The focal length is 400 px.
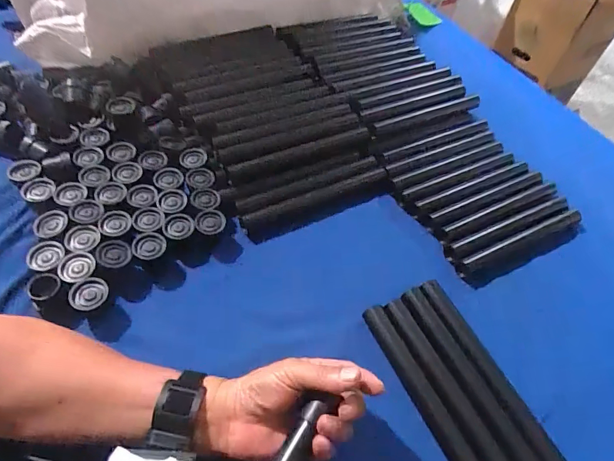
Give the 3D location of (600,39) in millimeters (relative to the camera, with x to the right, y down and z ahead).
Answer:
(1285, -836, 1771)

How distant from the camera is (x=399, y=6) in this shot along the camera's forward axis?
0.88 meters

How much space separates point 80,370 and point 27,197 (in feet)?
0.78

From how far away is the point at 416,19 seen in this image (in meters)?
0.91

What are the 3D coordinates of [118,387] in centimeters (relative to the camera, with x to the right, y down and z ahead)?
(-15.8, 13.1, 33.9)

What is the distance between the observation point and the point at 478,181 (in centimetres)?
60.8

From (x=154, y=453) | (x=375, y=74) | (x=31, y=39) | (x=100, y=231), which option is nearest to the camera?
(x=154, y=453)

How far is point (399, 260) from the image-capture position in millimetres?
518

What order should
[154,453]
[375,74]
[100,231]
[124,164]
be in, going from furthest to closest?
1. [375,74]
2. [124,164]
3. [100,231]
4. [154,453]

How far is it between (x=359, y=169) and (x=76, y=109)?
1.293 ft

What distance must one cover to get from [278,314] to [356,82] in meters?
0.42

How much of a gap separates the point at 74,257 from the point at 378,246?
13.93 inches

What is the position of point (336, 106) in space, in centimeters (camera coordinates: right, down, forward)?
(4.6, -19.1, 62.2)

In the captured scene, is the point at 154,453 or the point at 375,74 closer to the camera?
the point at 154,453

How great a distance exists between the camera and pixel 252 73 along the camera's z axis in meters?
0.65

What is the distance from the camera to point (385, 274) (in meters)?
0.50

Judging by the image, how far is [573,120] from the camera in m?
0.80

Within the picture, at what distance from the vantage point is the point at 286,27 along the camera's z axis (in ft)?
2.44

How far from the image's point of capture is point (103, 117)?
0.54 meters

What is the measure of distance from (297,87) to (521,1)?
1559 mm

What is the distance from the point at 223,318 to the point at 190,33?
17.81 inches

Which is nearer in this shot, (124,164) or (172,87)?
(124,164)

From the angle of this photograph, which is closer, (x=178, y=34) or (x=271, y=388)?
(x=271, y=388)
